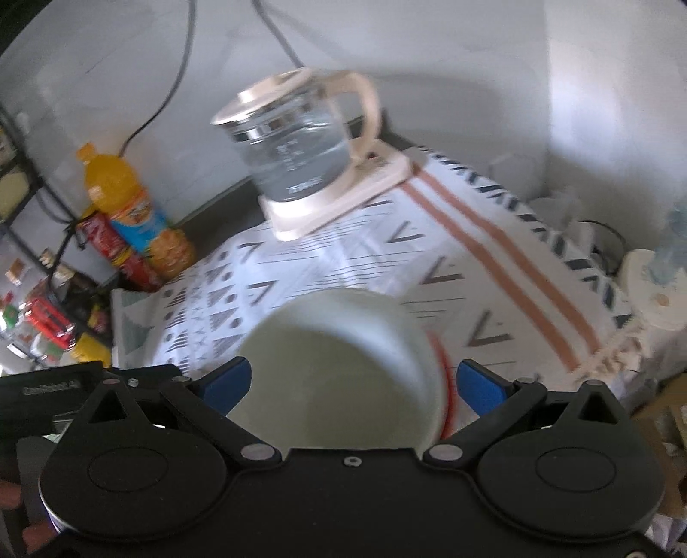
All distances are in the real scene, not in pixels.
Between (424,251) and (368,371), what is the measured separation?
0.154m

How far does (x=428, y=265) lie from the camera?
325 mm

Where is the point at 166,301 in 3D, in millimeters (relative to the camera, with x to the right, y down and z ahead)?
(-302, 28, 463)

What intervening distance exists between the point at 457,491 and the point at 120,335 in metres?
0.514

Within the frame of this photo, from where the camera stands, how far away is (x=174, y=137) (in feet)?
1.385

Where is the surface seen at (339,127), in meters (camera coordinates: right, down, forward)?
(-0.015, -0.204, 0.381)

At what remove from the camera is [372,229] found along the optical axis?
389 millimetres

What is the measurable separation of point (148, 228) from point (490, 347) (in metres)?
0.482

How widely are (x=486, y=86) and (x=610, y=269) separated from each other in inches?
20.48

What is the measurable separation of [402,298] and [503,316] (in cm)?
10.1

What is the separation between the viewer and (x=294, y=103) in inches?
12.73

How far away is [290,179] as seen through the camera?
0.379 m

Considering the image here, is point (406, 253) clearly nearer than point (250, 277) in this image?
Yes

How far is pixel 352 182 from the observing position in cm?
43.0

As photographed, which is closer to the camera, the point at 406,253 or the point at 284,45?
the point at 406,253

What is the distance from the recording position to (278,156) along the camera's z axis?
0.356 metres

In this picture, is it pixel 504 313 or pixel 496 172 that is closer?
pixel 504 313

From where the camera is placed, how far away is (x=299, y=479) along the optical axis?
0.162ft

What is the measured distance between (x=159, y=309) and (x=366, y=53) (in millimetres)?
558

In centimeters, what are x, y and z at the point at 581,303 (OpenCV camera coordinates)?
(21.1, 1.8, 23.9)

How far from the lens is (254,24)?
353 mm

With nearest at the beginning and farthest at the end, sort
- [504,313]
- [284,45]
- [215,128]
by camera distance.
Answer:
[504,313]
[284,45]
[215,128]

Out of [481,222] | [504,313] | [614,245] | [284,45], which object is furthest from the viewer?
[614,245]
